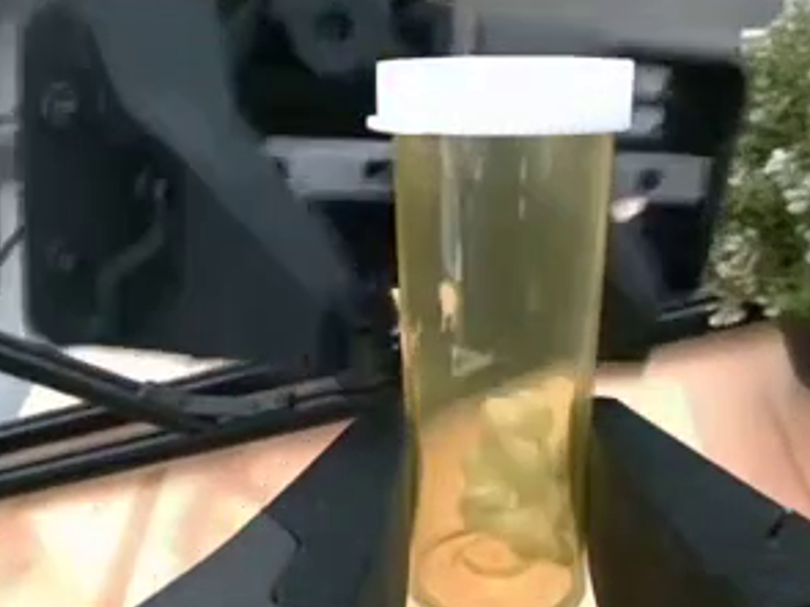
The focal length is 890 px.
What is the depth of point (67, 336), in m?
0.143
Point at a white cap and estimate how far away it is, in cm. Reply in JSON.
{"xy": [481, 94], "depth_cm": 7.8}
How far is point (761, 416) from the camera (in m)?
0.515
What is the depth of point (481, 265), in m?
0.085
